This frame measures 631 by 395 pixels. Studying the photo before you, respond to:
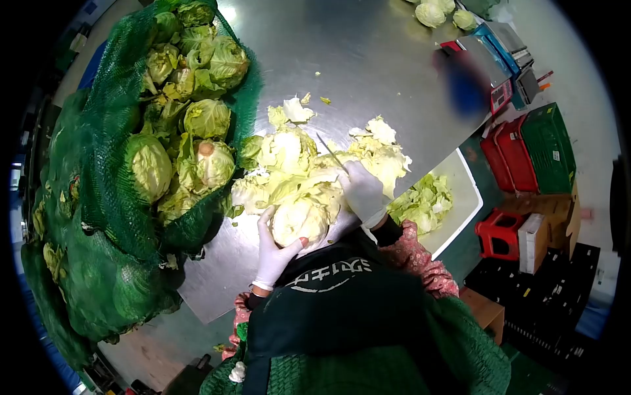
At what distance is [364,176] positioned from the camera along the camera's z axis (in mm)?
356

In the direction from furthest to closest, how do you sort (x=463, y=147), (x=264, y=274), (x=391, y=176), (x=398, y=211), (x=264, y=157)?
(x=463, y=147)
(x=398, y=211)
(x=391, y=176)
(x=264, y=157)
(x=264, y=274)

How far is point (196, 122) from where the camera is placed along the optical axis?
1.179ft

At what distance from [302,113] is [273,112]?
0.074 meters

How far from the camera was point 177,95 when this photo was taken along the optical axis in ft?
1.082

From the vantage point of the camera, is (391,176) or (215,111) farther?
(391,176)

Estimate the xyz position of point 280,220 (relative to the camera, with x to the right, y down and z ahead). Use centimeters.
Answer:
(-7.2, 2.6, 37.5)

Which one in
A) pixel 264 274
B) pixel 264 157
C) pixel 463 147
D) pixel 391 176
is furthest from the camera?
pixel 463 147

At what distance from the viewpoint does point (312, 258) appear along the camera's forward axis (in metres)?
0.433

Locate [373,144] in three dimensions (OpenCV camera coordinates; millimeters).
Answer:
(123, -139, 427)

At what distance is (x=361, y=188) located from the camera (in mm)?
355

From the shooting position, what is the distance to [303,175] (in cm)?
42.9

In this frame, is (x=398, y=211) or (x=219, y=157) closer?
(x=219, y=157)

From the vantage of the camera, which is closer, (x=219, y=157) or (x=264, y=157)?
(x=219, y=157)

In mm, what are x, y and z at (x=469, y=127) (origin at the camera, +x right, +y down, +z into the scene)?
(498, -262, 490)

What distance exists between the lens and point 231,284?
0.488 metres

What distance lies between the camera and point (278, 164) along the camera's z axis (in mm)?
449

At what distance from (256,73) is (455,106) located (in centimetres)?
60.1

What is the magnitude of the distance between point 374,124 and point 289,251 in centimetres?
37.1

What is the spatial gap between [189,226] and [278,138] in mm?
286

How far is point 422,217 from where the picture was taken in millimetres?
821

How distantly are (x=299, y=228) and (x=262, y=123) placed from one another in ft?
0.956

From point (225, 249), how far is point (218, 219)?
8.1cm
